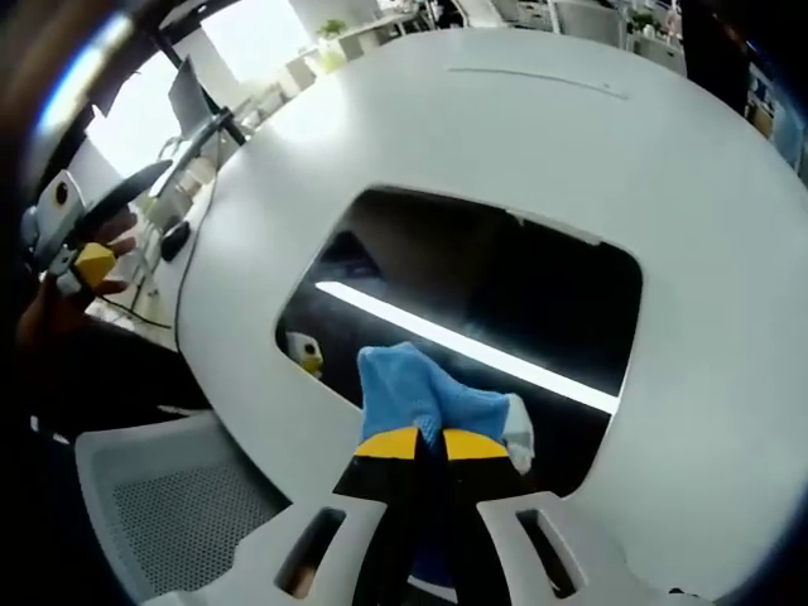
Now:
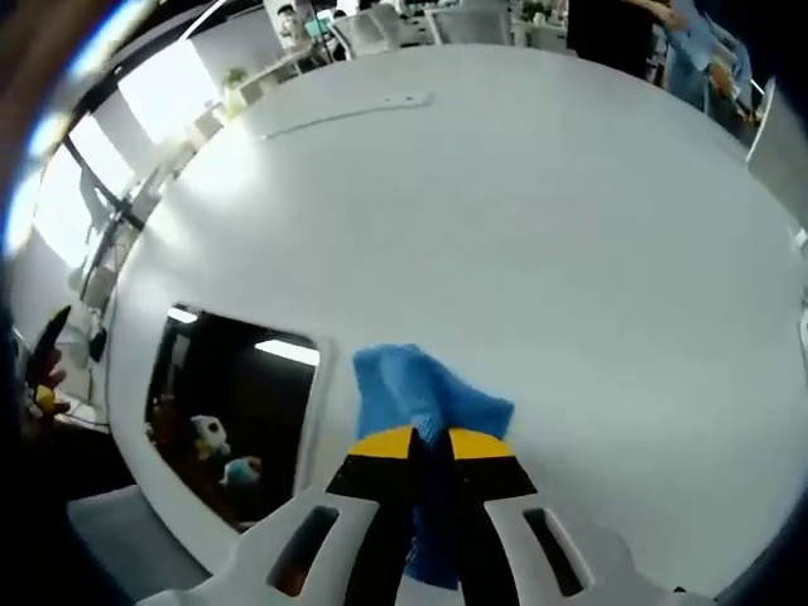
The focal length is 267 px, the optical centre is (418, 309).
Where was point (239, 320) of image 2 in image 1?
[524, 214]
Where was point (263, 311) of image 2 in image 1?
[553, 214]
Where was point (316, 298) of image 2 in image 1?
[613, 220]
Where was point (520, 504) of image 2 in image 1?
on the gripper
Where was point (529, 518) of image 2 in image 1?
on the gripper
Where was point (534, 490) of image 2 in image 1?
on the gripper
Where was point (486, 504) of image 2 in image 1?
on the gripper
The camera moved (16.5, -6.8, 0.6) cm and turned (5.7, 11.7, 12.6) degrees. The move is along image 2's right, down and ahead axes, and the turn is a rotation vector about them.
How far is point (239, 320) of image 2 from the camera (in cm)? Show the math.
Same point in image 1: (524, 214)
Lens distortion: too large to triangulate
Estimated depth ≈ 17.7 cm
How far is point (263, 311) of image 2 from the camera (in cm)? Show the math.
Same point in image 1: (553, 214)
Lens distortion: too large to triangulate
Estimated depth ≈ 18.1 cm
